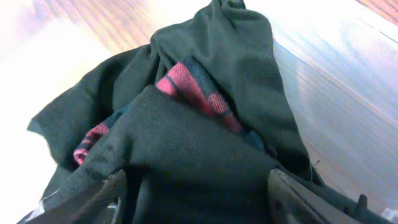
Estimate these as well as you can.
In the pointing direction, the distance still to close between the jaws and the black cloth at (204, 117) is 0.015 meters.
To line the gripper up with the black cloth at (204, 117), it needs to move 0.004 meters to the right.
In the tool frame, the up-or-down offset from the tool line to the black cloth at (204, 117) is 0.028 meters up.
